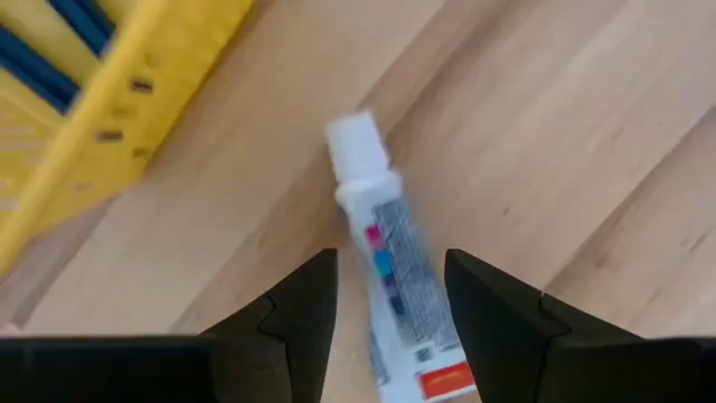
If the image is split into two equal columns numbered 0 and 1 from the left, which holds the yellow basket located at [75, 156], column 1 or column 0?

column 0

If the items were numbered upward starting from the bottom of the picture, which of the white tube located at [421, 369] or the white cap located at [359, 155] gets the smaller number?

the white tube

